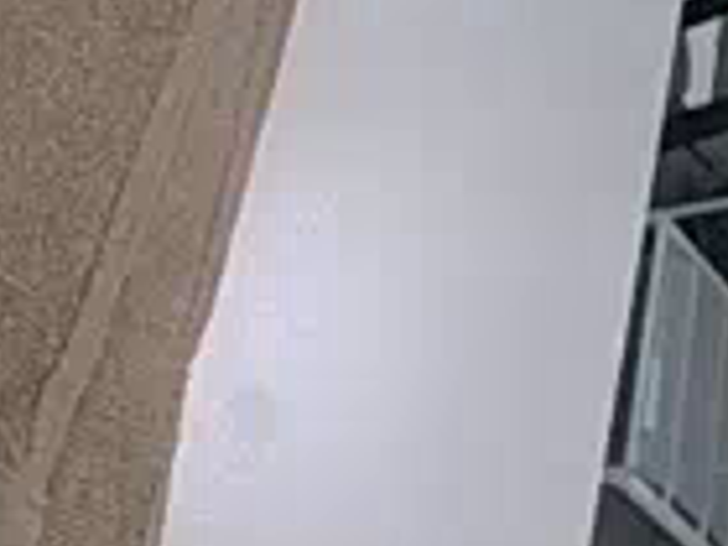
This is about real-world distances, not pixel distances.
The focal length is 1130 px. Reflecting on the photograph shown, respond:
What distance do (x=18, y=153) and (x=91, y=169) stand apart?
0.74 inches

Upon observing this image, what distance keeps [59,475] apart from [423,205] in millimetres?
167

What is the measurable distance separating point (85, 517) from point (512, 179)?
216mm

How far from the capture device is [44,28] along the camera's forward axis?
0.254m

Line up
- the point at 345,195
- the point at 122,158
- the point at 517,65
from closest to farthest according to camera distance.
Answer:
1. the point at 122,158
2. the point at 345,195
3. the point at 517,65

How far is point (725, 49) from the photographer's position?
8.815ft

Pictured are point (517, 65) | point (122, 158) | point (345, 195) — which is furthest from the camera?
point (517, 65)

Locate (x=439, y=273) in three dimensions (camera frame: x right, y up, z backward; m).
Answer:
(0.022, 0.000, -0.362)

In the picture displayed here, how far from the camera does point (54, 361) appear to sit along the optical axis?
0.770 ft

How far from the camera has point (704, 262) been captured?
229.4 centimetres

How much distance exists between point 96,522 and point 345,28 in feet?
0.598

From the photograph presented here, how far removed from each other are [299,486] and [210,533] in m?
0.033

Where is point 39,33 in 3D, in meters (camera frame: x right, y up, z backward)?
(-0.075, 0.055, -0.252)

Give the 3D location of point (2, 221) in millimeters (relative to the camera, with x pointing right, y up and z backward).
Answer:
(-78, 11, -234)

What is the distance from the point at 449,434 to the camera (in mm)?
348

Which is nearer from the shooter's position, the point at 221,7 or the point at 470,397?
the point at 221,7

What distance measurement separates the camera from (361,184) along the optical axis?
0.345 metres

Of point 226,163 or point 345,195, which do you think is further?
point 345,195

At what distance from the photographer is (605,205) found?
0.446m

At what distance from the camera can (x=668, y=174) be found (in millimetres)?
2359

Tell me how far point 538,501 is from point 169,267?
0.532 feet

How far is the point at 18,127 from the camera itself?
0.242 meters
